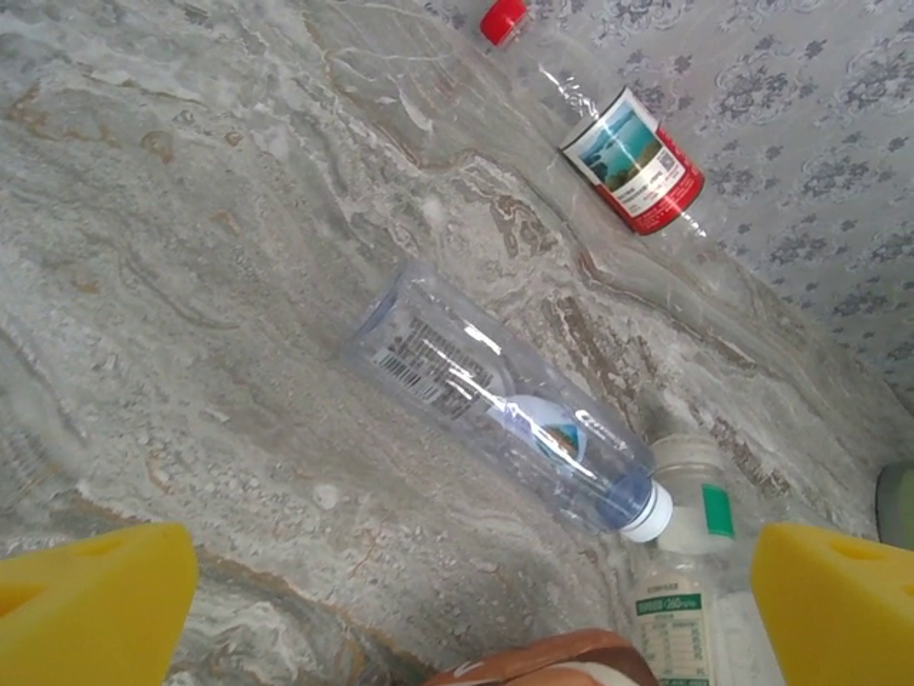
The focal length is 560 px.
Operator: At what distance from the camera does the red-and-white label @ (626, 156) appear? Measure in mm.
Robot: Close to 385 mm.
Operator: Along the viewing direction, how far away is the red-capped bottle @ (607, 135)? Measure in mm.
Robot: The red-capped bottle @ (607, 135) sits about 381 mm away.
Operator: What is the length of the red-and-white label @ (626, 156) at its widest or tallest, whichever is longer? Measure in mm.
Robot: 89 mm end to end.
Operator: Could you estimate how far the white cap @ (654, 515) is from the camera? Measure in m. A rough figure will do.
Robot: The camera is 0.27 m from the white cap @ (654, 515).
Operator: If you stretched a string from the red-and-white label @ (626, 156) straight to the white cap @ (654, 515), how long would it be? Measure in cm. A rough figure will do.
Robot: Close to 24 cm.
